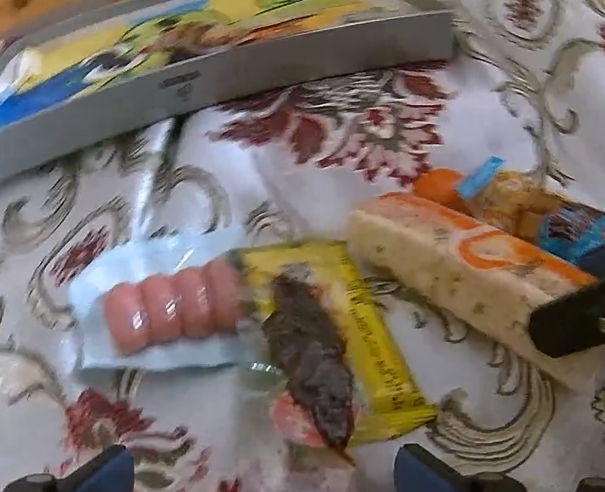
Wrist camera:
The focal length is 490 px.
The depth of the spot at (52, 436) is 7 in.
The estimated depth of the spot at (20, 10) from the camera is 16 in.
The spot at (154, 196) has a depth from the camera of 10 in.
Between the spot at (135, 283) and the spot at (311, 487), the object deeper in the scene is the spot at (135, 283).
The spot at (124, 63) lies at roughly 15 in from the camera.
In this image, the depth of the spot at (33, 258) is roughly 10 in.
The distance from the spot at (311, 487) to the spot at (124, 63) is 15 in.
